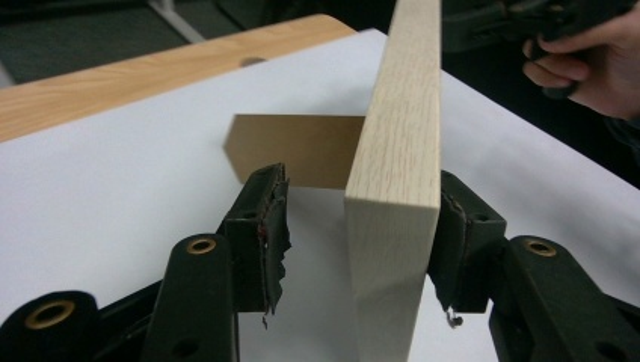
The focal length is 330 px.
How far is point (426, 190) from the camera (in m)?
0.071
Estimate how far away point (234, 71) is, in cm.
40.7
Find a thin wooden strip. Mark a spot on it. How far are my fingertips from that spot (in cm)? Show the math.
Where the fingertips would meet: pixel (349, 187), depth: about 11.2 cm
Thin wooden strip: pixel (391, 202), depth: about 6.9 cm
Ahead = object depth - fingertip depth = 6.9 - 11.2 = -4.3 cm
Right of the fingertips: about 0.5 cm
Down from the fingertips: about 0.3 cm
Straight-line distance = sqrt(ahead^2 + right^2 + down^2) = sqrt((-4.3)^2 + 0.5^2 + 0.3^2) = 4.3 cm
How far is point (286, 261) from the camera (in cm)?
25.9
